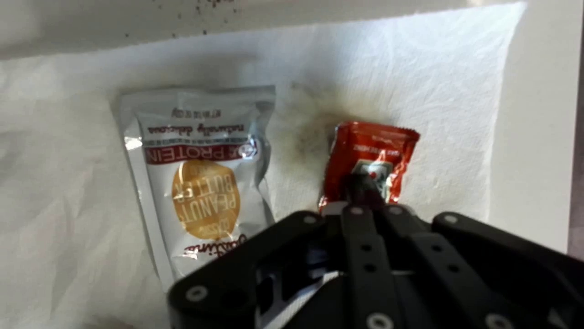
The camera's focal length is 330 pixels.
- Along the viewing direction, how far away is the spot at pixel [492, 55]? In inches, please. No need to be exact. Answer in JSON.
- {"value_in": 6}
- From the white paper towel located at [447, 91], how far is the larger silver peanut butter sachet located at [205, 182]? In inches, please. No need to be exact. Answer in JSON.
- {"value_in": 5}
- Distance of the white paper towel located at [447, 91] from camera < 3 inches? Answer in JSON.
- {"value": false}
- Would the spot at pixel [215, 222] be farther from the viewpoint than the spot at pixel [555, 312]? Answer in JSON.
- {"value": true}
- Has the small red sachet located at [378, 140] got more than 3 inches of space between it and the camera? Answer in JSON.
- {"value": true}
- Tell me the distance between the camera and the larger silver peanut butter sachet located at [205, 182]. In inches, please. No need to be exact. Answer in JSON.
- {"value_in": 6}
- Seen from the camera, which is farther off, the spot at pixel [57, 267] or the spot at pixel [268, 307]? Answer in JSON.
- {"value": "spot at pixel [57, 267]"}
